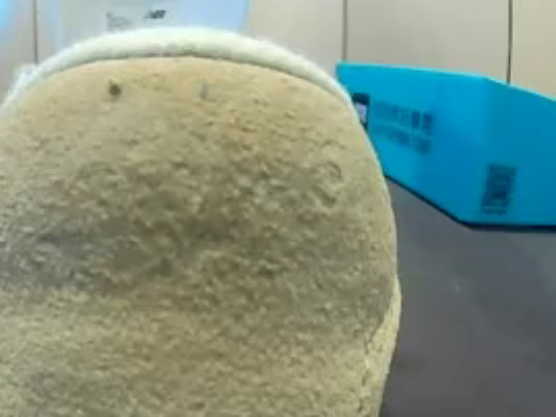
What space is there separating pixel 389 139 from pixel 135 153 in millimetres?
521

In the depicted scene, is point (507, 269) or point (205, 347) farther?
point (507, 269)

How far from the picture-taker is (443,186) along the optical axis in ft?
1.424

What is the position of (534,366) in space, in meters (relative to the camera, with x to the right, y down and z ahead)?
(0.142, 0.075, 0.193)

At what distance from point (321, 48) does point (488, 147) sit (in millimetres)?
1557

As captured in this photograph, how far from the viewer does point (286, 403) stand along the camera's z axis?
0.052 m

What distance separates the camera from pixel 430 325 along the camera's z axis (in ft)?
0.735

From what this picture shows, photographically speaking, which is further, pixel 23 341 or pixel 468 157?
pixel 468 157

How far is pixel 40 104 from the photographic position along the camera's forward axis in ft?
0.157

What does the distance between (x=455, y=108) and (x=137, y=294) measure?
16.78 inches

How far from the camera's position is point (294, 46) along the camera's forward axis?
5.662 feet

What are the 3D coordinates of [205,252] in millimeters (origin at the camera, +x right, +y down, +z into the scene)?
(-8, 5, 50)

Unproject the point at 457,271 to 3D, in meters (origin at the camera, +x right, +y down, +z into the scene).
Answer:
(0.132, 0.040, 0.296)

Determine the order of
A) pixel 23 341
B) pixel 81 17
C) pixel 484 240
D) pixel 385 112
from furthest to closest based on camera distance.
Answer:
pixel 385 112, pixel 484 240, pixel 81 17, pixel 23 341

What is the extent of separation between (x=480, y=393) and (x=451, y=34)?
1.966 m

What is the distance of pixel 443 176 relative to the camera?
43.3 cm

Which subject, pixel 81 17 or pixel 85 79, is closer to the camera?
pixel 85 79

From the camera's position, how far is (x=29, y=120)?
0.155ft

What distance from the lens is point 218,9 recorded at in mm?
152

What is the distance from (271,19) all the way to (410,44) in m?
0.641

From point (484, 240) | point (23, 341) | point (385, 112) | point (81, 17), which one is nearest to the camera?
point (23, 341)

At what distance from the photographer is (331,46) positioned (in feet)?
6.016

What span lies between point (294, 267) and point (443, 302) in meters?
0.226
